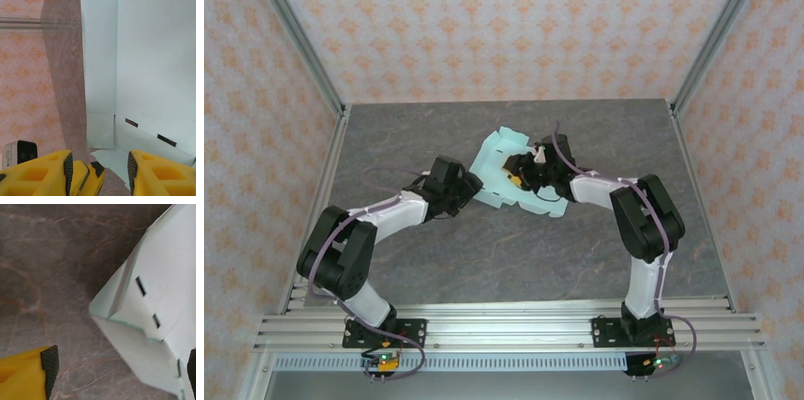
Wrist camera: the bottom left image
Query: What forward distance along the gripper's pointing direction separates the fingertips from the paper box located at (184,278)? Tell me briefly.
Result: Roughly 11.4 cm.
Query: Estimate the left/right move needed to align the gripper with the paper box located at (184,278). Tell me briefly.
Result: About 6.1 cm to the right, I think.
